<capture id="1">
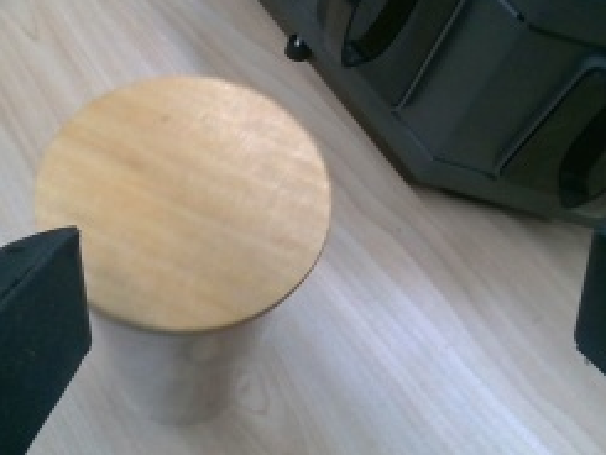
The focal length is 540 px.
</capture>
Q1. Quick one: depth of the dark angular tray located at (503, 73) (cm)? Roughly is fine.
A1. 23

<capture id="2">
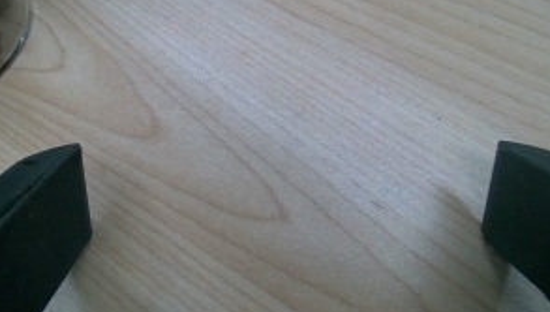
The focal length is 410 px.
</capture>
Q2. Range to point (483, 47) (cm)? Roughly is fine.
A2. 12

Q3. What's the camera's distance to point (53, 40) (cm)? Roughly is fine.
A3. 12

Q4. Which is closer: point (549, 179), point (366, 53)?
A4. point (549, 179)

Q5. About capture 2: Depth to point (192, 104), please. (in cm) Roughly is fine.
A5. 11

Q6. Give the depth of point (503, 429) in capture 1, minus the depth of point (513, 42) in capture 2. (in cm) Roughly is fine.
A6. 15

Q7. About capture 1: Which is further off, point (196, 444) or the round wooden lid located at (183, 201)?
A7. point (196, 444)

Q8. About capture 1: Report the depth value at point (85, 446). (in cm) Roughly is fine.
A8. 23

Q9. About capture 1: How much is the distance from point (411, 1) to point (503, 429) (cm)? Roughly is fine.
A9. 21

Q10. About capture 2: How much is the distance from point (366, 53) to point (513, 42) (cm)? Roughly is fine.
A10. 4

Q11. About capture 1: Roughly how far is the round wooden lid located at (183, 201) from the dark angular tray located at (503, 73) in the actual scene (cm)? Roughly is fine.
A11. 17

